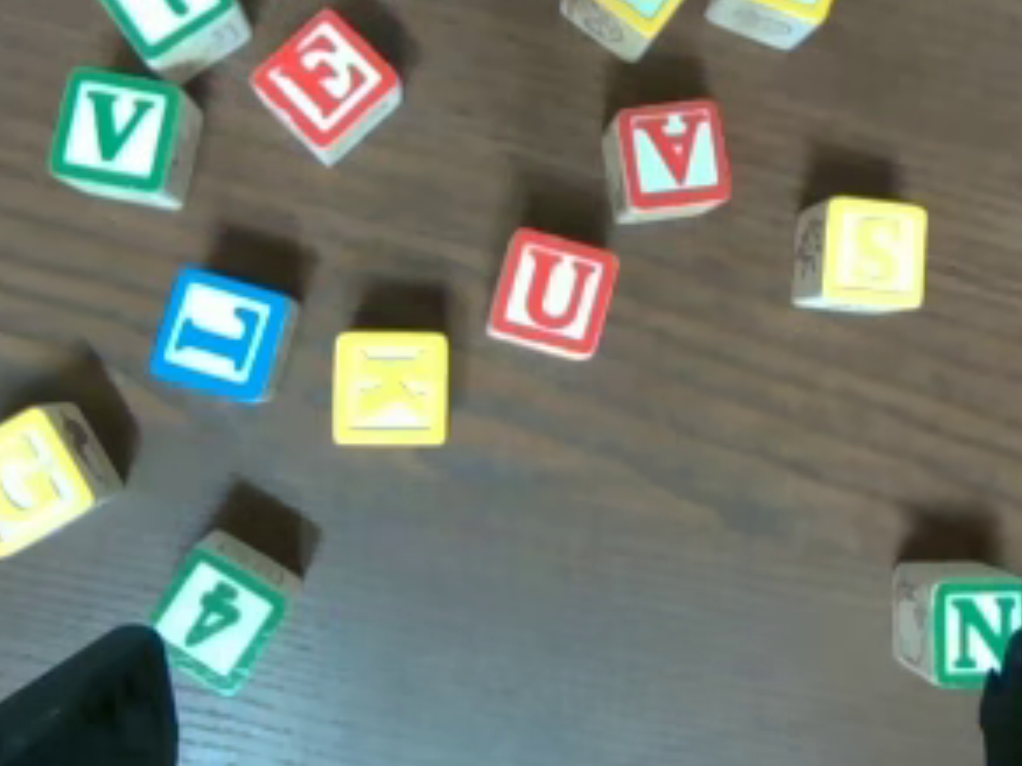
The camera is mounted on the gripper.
Query: A guess about which side of the yellow block at column 390, row 379 the green cube at column 124, row 148 is on turned out incorrect. Which side was guessed, right or left? Format: JSON
Result: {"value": "right"}
Query: Facing the camera, which way do I nudge the green cube at column 124, row 148 so it gets nearer the yellow block at column 390, row 379, my right or left? Format: JSON
Result: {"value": "left"}
Query: If the screen darkens row by row starting at the bottom, which of the yellow block at column 390, row 379 or the green cube at column 124, row 148 goes dark first? Format: JSON
Result: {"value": "the yellow block"}
